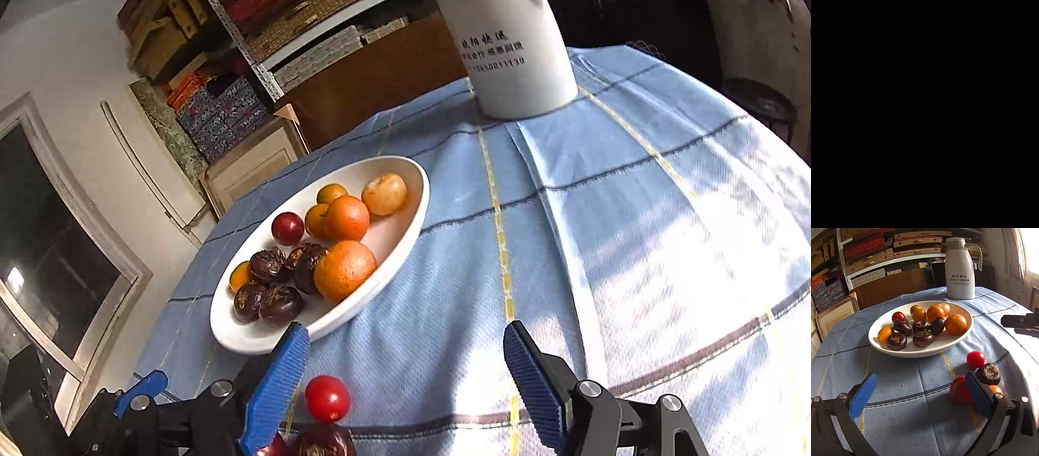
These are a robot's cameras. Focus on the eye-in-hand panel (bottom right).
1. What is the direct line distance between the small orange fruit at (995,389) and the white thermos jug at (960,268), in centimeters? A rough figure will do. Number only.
44
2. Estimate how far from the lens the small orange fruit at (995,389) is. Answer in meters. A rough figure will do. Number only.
0.10
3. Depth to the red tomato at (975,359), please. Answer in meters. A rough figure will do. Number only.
0.16
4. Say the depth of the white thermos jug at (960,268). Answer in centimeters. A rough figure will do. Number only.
35
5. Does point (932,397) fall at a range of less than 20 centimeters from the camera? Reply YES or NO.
YES
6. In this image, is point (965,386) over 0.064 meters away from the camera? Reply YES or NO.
YES
